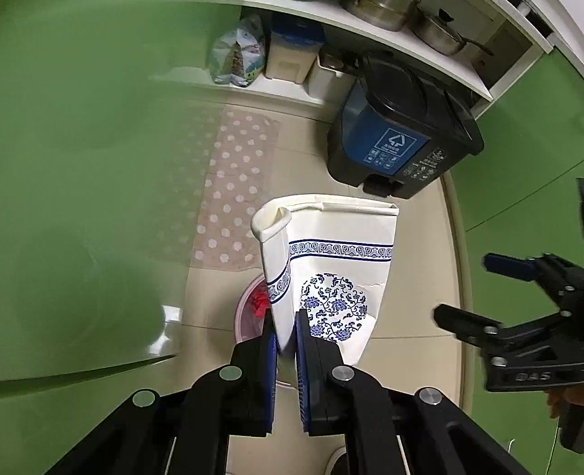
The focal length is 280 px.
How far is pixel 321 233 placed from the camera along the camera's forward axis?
0.129m

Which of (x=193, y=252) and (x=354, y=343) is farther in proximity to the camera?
(x=193, y=252)

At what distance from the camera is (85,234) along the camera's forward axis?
0.130 m

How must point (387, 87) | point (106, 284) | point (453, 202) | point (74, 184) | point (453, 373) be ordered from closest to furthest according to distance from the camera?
point (74, 184) → point (106, 284) → point (387, 87) → point (453, 373) → point (453, 202)

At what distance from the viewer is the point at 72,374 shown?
0.362ft

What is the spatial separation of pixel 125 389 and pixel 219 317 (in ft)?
1.560

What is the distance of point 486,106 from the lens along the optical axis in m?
0.783

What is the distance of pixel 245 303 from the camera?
426mm

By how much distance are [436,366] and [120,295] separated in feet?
3.047

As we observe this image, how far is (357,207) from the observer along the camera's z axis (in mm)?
123

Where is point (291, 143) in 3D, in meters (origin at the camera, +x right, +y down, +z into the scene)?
(-0.001, -0.326, 0.936)

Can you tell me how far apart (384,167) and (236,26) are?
59.3cm

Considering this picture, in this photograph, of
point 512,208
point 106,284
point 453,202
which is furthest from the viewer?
point 453,202

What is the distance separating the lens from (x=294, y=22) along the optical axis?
73.5 cm

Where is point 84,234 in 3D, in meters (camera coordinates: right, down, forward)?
(-0.119, -0.003, 0.130)

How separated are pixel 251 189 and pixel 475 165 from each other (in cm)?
82.9

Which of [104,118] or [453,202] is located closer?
[104,118]

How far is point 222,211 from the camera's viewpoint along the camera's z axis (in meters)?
0.781

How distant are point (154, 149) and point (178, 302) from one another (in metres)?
0.399

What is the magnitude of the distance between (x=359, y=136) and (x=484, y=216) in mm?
541

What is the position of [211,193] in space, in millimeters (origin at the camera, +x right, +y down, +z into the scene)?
(-235, -128, 790)

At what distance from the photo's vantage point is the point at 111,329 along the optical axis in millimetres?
182

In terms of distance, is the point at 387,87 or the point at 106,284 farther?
the point at 387,87
